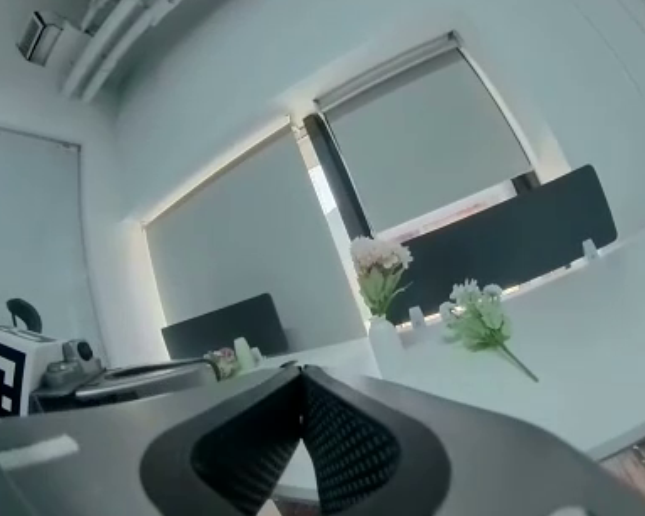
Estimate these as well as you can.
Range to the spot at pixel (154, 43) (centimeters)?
About 135.5 cm
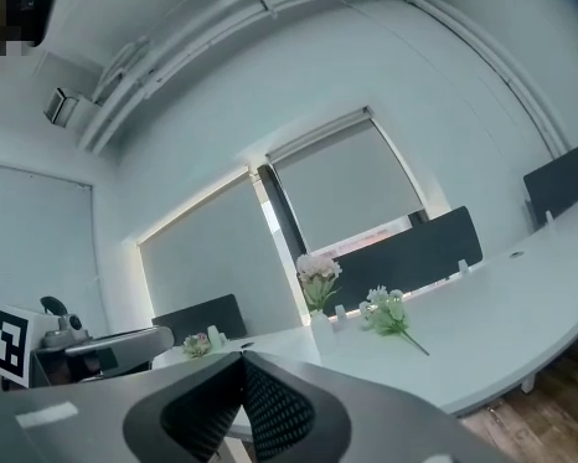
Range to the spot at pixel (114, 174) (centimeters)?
About 144.0 cm
